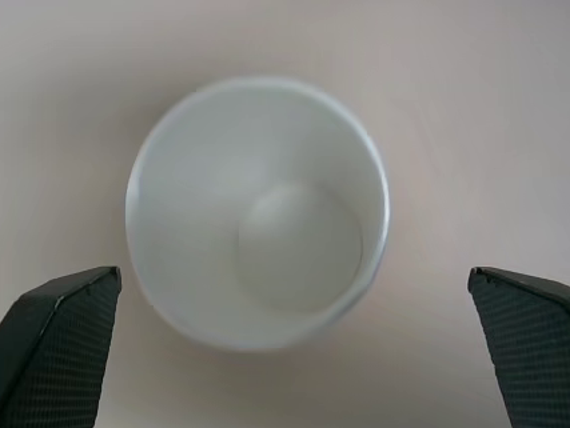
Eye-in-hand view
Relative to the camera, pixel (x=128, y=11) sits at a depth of 10 in.
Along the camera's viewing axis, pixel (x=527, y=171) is 8 in out.
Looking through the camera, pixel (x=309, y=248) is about 9 in away.
